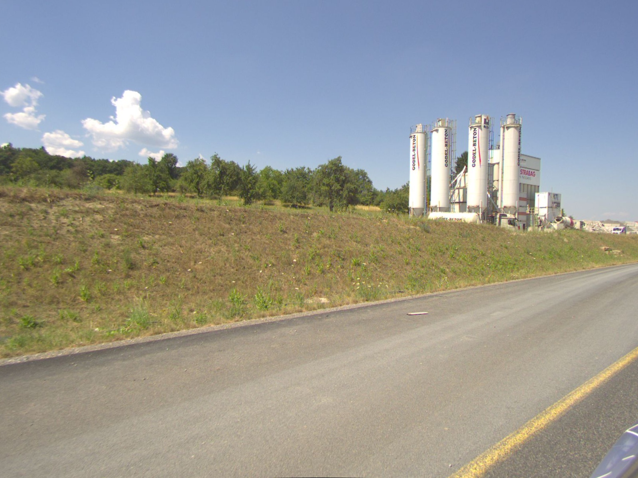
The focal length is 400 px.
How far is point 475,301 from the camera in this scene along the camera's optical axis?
939cm

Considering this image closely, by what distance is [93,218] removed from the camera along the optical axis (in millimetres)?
11012

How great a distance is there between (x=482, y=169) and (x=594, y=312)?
5497 cm

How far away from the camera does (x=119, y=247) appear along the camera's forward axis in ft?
34.4

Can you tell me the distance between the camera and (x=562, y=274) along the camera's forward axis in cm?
1646

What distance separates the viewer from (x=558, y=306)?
341 inches

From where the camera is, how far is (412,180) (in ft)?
216

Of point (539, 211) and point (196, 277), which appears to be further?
point (539, 211)

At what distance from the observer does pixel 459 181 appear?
6750 cm

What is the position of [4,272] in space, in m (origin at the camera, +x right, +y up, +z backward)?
(-6.60, -0.67, -8.34)

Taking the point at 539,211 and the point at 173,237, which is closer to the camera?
the point at 173,237

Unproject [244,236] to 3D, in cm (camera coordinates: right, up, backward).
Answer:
(-251, 10, -1337)

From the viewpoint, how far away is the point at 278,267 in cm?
1241

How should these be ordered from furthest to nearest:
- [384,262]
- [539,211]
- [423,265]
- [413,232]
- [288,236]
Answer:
[539,211] > [413,232] > [423,265] > [384,262] > [288,236]

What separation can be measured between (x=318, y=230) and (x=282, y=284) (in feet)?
15.2

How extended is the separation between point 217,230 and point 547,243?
25121 millimetres

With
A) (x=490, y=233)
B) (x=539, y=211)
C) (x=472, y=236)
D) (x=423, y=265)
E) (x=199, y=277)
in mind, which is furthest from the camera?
(x=539, y=211)

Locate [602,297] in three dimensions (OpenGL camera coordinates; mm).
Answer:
(7207, -1437, -10051)

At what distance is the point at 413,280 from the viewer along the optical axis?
47.4 ft

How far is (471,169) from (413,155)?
10.1 metres

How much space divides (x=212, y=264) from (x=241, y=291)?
1.54 metres

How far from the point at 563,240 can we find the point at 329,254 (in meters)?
26.1

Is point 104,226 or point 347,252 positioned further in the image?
point 347,252
